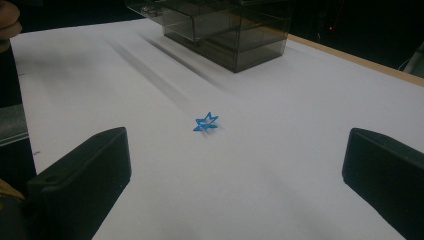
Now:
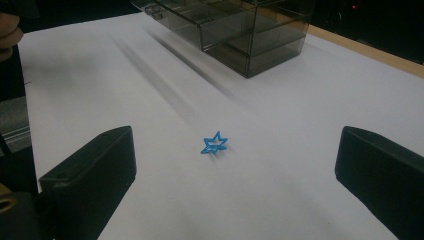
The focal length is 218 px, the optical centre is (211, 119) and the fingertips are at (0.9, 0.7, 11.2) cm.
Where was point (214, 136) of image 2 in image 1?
[206, 116]
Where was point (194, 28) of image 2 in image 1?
[186, 21]
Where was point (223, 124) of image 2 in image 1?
[214, 108]
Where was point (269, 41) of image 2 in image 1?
[254, 39]
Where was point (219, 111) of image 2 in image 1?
[210, 98]
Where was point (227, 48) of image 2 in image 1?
[216, 48]
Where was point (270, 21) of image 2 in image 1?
[255, 21]
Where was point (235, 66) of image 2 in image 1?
[224, 63]
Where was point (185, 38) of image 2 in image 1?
[177, 36]
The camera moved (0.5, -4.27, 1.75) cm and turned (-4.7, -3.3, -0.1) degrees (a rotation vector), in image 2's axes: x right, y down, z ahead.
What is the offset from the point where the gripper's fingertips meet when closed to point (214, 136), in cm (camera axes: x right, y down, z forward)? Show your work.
Same point in image 1: (206, 116)
Lens distortion: small
Corrected for the turn = (206, 116) rotated by (4.7, 3.3, 0.1) degrees = (219, 98)
Shift in y = 98 − 136 = -38 px
Pixels from centre = 98 − 119 = -21 px
Depth = (focal length × move down − pixels from centre × move ahead) / shift = (218 × (-4.27) − (-21) × 1.75) / (-38) = (-930.86 − (-36.75)) / (-38) = -894.11 / (-38) = 23.5 cm
Right of the camera = (x − centre x) × depth / focal length = (214 − 211) × 23.5 / 218 = 0.3 cm
Down from the camera = (y − centre y) × depth / focal length = (136 − 119) × 23.5 / 218 = 1.8 cm
Offset = (right, down, depth) − fingertips = (0.3, 1.8, 23.5) − (0.9, 0.7, 11.2) = (-0.6, 1.1, 12.3) cm
Between the fingers? no
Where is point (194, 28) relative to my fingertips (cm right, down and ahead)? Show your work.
Same point in image 1: (186, 21)
Lens distortion: small
Corrected for the turn = (186, 21) rotated by (4.7, 3.3, 0.1) degrees = (198, -1)
Shift in y = -1 − 28 = -29 px
Pixels from centre = -1 − 119 = -120 px
Depth = (focal length × move down − pixels from centre × move ahead) / shift = (218 × (-4.27) − (-120) × 1.75) / (-29) = (-930.86 − (-210)) / (-29) = -720.86 / (-29) = 24.9 cm
Right of the camera = (x − centre x) × depth / focal length = (194 − 211) × 24.9 / 218 = -1.9 cm
Down from the camera = (y − centre y) × depth / focal length = (28 − 119) × 24.9 / 218 = -10.4 cm
Offset = (right, down, depth) − fingertips = (-1.9, -10.4, 24.9) − (0.9, 0.7, 11.2) = (-2.8, -11.1, 13.7) cm
Between the fingers? no
